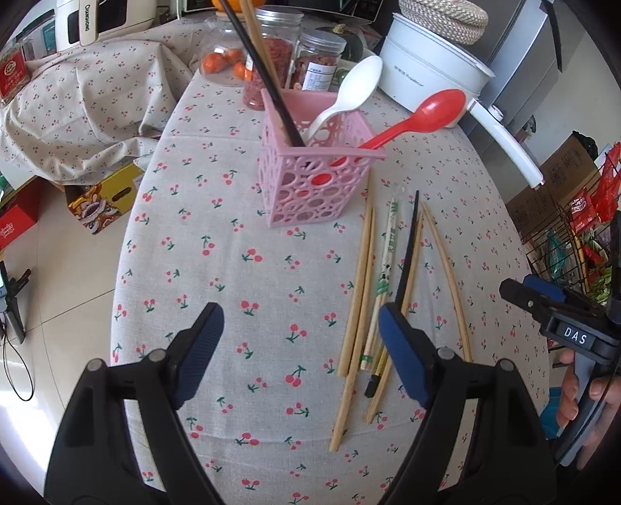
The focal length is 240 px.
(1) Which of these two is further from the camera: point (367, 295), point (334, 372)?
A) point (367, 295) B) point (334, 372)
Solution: A
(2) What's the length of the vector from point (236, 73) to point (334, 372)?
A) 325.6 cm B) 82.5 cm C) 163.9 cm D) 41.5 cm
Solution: D
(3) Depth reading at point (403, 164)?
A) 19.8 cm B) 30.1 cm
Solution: B
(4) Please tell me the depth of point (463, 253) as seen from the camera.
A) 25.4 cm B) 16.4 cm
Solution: A
